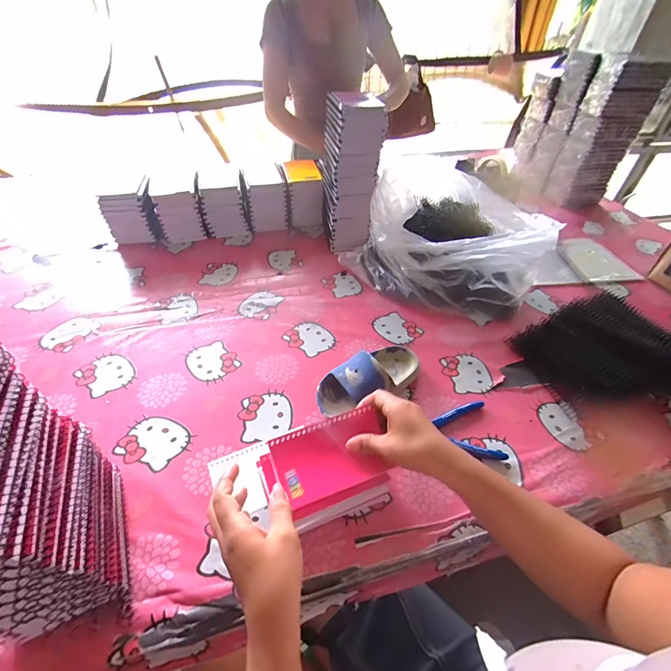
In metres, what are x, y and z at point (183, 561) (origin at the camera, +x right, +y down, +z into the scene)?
(-0.159, 0.235, 0.366)

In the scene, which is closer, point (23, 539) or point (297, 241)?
point (23, 539)

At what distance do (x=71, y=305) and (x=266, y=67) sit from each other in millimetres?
1053

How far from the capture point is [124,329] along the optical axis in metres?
0.609

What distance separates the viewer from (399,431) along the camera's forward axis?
375mm

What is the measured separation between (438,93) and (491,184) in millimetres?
1245

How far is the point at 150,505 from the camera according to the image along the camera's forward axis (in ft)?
1.332

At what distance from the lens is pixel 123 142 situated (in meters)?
1.608

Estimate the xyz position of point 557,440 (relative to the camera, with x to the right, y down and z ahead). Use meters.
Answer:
(0.303, 0.143, 0.480)

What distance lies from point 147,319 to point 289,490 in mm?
429

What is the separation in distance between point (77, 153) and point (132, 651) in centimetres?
192.4

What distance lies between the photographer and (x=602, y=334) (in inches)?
22.11

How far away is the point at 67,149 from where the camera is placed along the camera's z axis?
1.542 m

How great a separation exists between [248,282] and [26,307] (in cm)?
40.1

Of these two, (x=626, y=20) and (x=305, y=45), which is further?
(x=626, y=20)

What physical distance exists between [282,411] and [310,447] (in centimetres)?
10.8

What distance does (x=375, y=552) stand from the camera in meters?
0.376

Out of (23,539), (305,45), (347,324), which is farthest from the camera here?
(305,45)

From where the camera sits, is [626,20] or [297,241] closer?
[297,241]

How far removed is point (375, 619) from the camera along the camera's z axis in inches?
17.87

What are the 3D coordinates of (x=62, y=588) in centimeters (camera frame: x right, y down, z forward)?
(-20.0, 18.5, 25.7)

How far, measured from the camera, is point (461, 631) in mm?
444

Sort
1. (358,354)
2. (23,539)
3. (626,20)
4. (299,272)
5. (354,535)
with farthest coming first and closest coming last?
(626,20) > (299,272) > (358,354) > (354,535) > (23,539)
